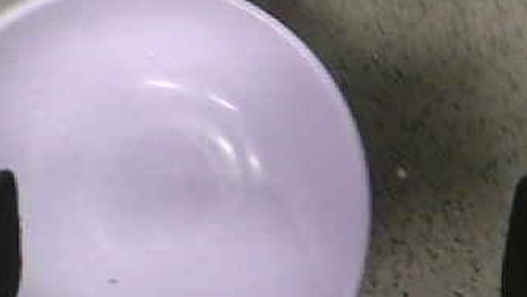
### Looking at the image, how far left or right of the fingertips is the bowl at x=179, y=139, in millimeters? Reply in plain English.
The sideways correction needed to align the end effector with the bowl at x=179, y=139 is 29 mm to the left.

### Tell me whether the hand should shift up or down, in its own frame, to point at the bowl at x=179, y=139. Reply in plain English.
In the tool frame, pointing straight at the bowl at x=179, y=139 requires the gripper to move down.

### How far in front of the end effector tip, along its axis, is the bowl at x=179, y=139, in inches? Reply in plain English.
In the pointing direction, the distance still to close between the jaws and the bowl at x=179, y=139 is 5.2 in.

